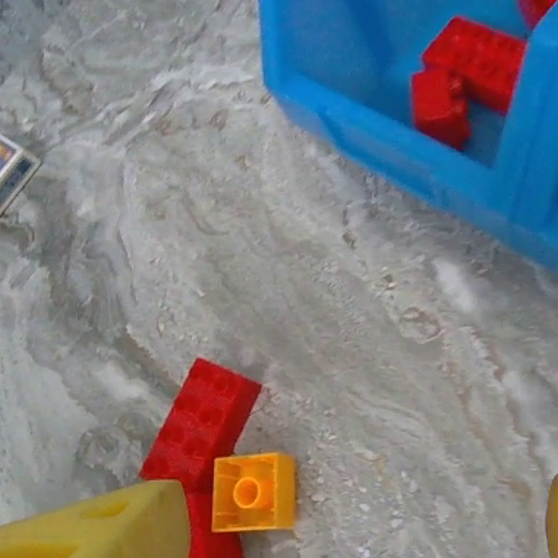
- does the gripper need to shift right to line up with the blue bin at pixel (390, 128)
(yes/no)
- Yes.
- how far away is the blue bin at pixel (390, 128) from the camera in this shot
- About 25.5 cm.
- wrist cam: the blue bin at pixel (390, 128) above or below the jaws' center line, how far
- Up: 2.8 cm.
